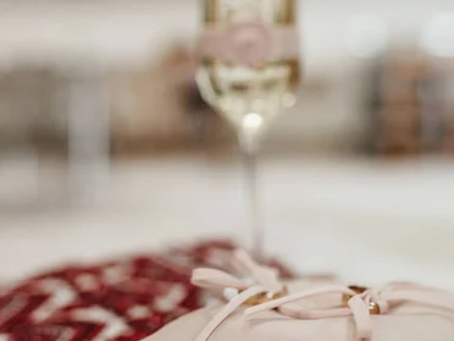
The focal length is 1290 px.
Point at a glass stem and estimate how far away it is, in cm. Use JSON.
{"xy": [253, 190], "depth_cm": 73.7}
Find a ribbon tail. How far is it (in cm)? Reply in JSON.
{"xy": [206, 336], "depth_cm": 47.8}
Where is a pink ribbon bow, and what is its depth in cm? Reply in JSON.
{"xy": [306, 302], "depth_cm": 49.1}
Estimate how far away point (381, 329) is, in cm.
46.5
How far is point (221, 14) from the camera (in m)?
0.679
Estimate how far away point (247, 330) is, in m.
0.477
